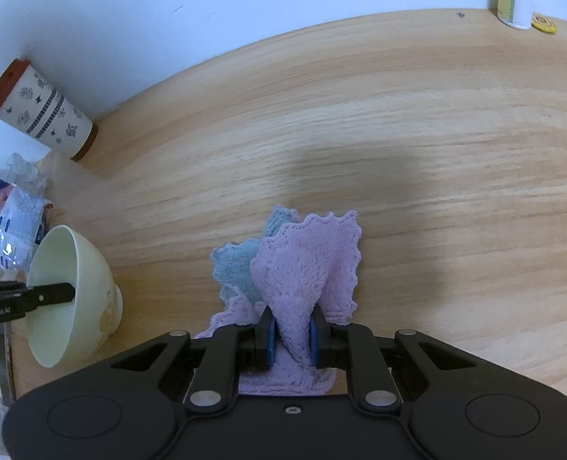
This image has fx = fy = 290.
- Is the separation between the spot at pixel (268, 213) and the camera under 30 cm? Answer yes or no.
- Yes
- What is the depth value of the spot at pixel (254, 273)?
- Looks like 13.7 cm.
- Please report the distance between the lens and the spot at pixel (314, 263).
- Looks like 13.2 cm.
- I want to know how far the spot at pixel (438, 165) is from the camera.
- It's 17.3 cm away.
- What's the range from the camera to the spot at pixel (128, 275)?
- Looks like 24.2 cm.
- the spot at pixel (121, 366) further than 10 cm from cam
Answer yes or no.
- No
